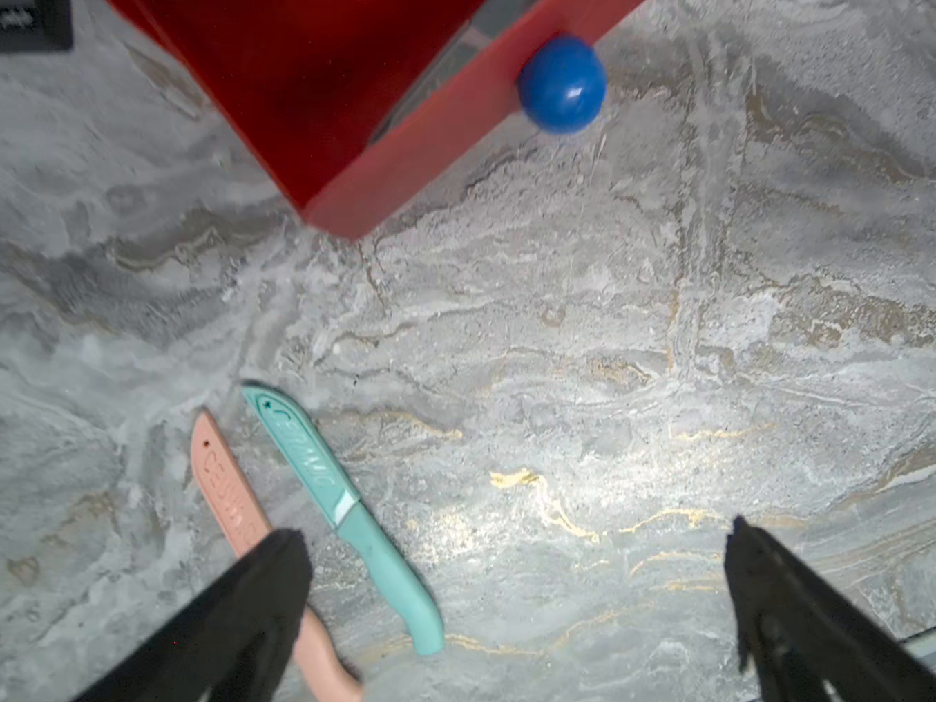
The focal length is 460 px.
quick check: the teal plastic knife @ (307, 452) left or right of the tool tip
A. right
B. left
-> B
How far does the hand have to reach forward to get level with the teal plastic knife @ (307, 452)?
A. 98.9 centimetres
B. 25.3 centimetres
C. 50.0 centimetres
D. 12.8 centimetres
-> D
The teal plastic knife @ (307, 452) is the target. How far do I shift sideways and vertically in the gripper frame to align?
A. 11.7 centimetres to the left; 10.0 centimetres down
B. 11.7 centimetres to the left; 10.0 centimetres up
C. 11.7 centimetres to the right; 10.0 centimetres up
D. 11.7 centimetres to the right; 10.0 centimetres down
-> A
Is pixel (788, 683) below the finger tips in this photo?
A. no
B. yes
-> B
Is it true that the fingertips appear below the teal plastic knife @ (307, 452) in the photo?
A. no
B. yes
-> B
